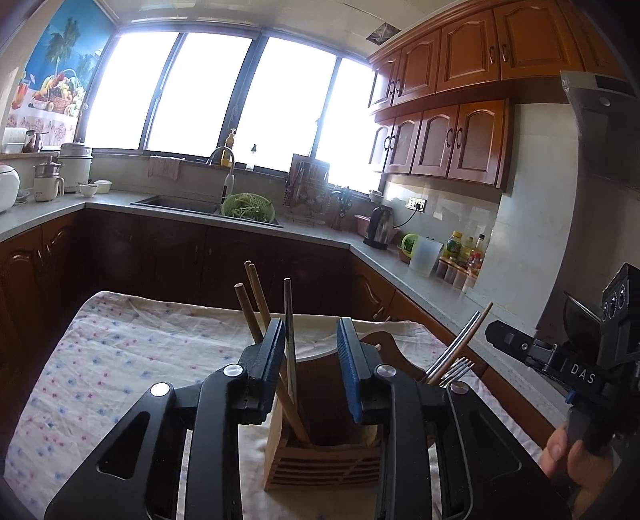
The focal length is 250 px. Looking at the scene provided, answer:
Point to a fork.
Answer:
(458,371)

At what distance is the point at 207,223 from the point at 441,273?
1.111 meters

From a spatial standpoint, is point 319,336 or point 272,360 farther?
point 319,336

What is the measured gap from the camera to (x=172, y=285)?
1.109m

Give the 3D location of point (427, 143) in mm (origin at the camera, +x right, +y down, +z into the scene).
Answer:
(657, -659, 1134)

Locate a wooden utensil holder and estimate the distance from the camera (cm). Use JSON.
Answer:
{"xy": [320, 460], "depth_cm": 14.7}

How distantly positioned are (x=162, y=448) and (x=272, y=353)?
0.186 feet

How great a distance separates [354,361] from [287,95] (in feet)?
6.585

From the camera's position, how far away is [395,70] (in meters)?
1.209

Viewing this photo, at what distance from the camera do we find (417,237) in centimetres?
101.0

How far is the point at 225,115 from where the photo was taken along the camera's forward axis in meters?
1.523

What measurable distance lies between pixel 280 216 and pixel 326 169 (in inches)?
16.48

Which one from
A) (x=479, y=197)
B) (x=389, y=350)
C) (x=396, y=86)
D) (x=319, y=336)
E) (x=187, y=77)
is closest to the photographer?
(x=389, y=350)

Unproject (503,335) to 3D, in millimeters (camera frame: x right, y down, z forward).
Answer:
(151, 56, 140)

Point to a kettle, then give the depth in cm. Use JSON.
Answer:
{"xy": [380, 226], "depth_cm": 134.6}

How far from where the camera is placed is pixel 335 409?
0.190 metres

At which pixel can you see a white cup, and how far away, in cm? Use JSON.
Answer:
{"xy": [426, 256], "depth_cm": 99.9}

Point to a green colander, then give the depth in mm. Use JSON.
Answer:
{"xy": [248, 208], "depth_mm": 1347}

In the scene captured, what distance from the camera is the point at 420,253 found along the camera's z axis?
1.002 meters

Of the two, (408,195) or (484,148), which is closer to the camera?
(484,148)

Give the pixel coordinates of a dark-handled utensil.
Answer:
[289, 320]

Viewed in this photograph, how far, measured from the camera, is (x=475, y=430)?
47 millimetres

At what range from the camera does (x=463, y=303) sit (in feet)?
2.530
